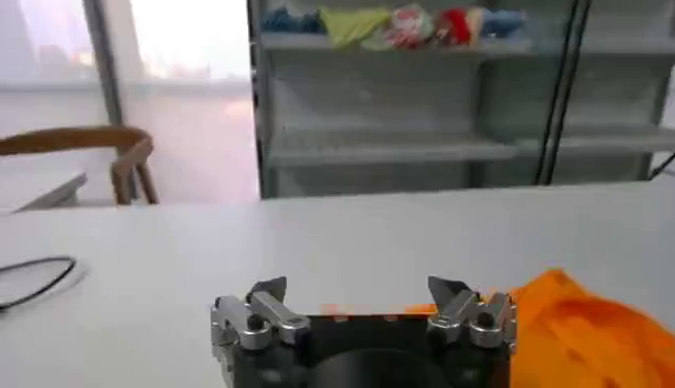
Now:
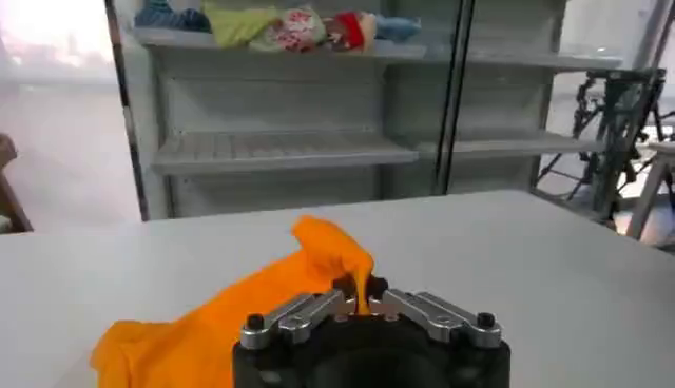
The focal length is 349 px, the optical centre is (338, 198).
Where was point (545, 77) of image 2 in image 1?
[663, 69]
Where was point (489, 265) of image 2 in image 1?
[649, 247]
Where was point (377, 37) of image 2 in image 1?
[483, 31]
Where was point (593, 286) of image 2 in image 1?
out of view
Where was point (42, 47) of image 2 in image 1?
[173, 57]
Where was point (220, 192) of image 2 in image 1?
[316, 185]
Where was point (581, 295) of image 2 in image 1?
out of view
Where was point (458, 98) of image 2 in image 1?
[568, 91]
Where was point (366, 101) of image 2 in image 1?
[459, 98]
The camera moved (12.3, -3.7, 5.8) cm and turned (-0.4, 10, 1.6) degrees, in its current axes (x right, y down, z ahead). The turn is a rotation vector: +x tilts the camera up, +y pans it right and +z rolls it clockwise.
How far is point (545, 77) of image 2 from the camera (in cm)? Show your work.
Same point in image 1: (663, 69)
Lens distortion: small
Corrected for the turn = (663, 69) rotated by (0.4, -10, -1.6) degrees = (562, 76)
Shift in x = 562 - 545 = 17 px
Pixels from centre = 562 - 338 = 224 px
Depth = (focal length × move right - pixels from centre × move ahead) / shift = (349 × 12.3 - 224 × 5.8) / 17 = (4292.7 - 1299.2) / 17 = 2993.5 / 17 = 176.1 cm
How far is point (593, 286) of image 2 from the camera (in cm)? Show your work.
Same point in image 1: out of view, so can't triangulate
Depth by eye ≈ 42.2 cm
